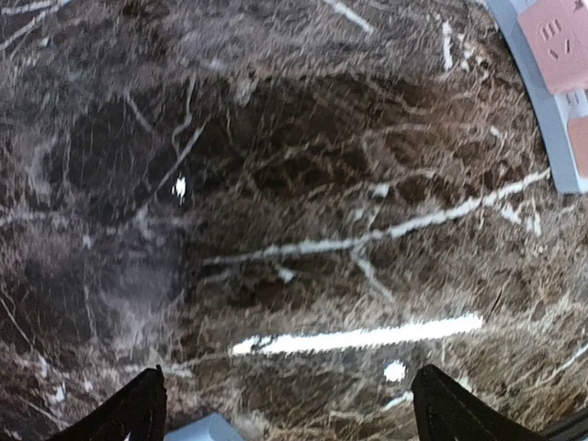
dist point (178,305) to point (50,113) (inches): 6.2
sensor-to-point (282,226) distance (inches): 6.7
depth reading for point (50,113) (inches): 6.6
